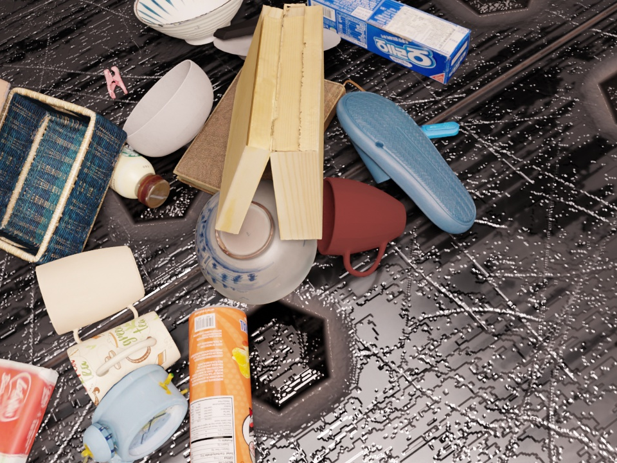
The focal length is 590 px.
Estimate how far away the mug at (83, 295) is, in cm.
66.8
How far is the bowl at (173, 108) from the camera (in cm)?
76.2
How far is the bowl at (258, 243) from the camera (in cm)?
66.3
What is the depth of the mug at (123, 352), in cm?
60.7
